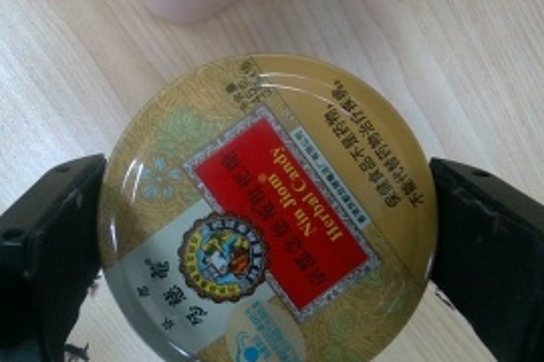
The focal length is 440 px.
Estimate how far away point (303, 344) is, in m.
0.083
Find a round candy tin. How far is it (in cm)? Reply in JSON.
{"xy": [268, 210], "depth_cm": 8.2}
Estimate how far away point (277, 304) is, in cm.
8.3
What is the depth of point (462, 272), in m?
0.083
